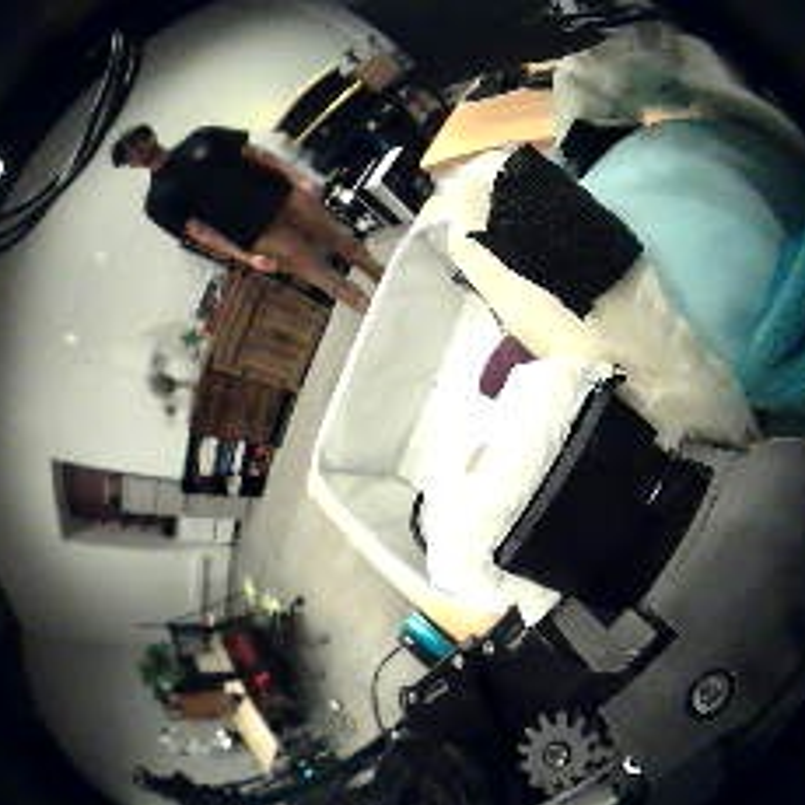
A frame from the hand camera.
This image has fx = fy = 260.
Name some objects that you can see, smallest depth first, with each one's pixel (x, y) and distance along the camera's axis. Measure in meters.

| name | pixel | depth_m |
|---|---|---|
| maroon object | [509, 351] | 0.264 |
| wooden dresser | [264, 330] | 1.863 |

